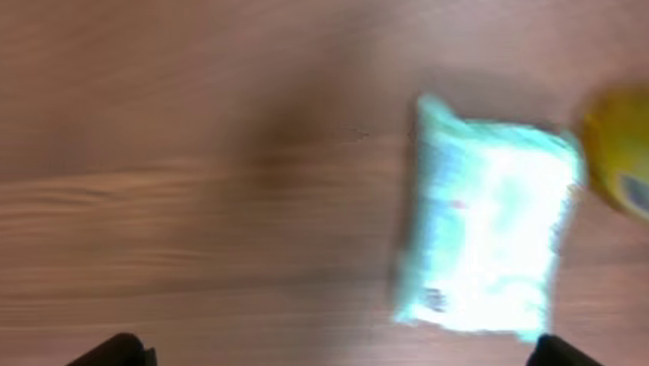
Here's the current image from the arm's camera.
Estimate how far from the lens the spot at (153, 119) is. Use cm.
It's roughly 26.8 cm from the lens.

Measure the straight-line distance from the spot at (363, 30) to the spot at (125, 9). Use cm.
Just about 12.6 cm.

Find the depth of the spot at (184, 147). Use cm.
The camera is 26.9 cm from the spot at (184, 147).

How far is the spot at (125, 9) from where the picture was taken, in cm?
Around 25.5 cm.

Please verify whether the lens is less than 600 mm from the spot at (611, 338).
yes

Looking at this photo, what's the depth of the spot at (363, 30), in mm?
I'd say 245 mm.

